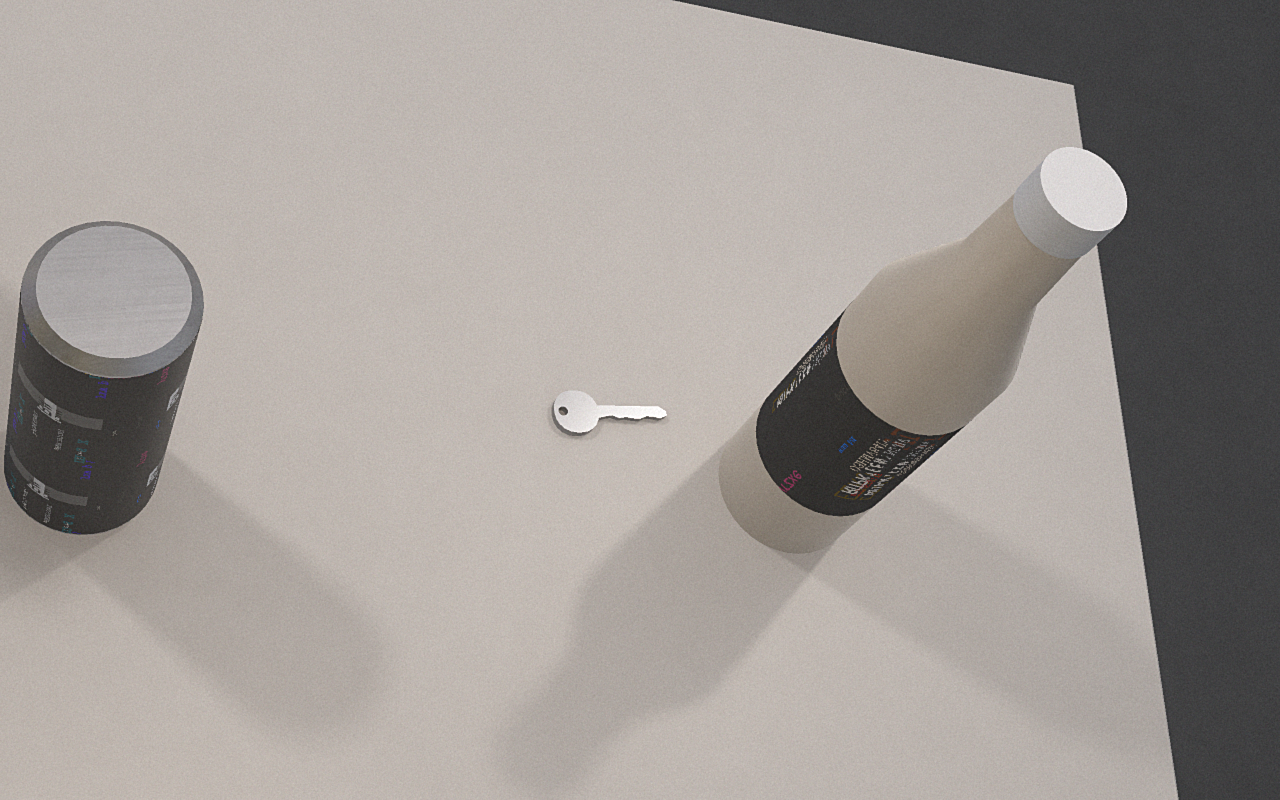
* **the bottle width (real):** 6 cm
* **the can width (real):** 5 cm
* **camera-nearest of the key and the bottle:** The bottle
